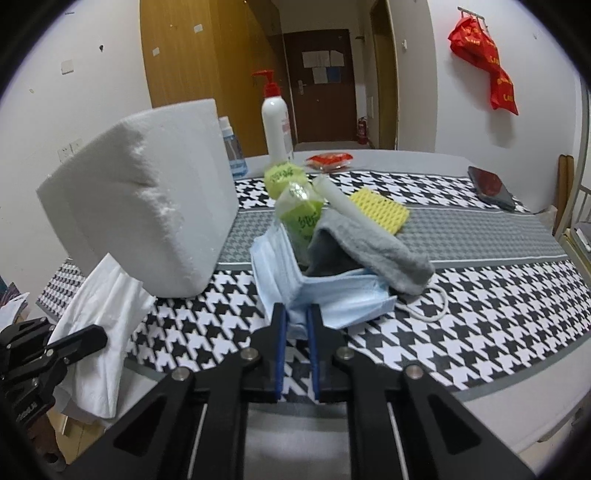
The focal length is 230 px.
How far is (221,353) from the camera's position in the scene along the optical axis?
5.86 inches

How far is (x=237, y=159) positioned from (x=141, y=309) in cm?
36.2

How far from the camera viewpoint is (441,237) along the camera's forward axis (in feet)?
0.712

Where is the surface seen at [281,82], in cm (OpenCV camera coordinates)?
(-20.3, -237.2, 254.1)

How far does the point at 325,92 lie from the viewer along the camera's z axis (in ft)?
9.836

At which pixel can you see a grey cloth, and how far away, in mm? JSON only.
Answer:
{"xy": [369, 247], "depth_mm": 155}

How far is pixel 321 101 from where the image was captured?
311.5 cm

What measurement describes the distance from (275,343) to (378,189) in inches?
11.80

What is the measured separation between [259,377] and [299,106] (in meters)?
4.002

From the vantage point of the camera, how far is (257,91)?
1.695 meters

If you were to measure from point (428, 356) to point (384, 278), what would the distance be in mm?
66

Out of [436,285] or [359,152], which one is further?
[359,152]

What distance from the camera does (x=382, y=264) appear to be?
0.153 meters

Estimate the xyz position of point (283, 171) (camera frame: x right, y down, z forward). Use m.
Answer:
(-0.009, -0.061, 0.165)

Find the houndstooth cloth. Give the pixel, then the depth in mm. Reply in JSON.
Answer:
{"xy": [480, 295], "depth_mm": 150}

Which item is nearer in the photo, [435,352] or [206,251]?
[435,352]

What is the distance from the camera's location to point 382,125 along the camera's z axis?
230.9cm

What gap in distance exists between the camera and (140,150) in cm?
11.0

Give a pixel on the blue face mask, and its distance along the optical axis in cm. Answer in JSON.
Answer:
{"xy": [332, 295], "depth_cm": 12.3}

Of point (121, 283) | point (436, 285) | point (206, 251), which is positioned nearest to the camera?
point (121, 283)
